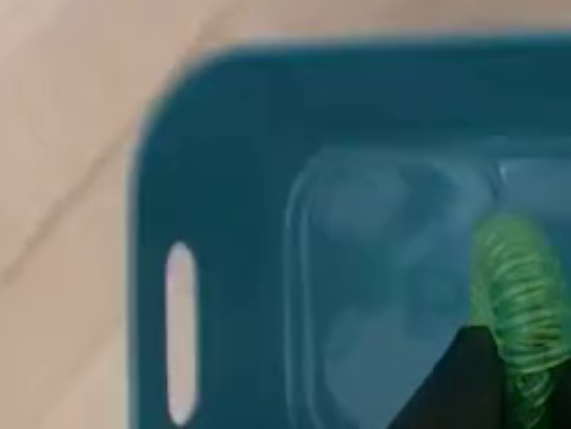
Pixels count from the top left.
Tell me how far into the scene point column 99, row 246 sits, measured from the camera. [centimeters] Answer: 29.0
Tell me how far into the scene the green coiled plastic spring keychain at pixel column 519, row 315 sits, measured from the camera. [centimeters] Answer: 9.6
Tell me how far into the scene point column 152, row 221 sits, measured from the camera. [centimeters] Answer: 20.2
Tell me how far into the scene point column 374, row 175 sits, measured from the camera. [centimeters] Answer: 25.1
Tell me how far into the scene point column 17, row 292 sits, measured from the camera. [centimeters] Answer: 30.0
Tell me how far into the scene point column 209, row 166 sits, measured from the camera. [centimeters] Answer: 22.0
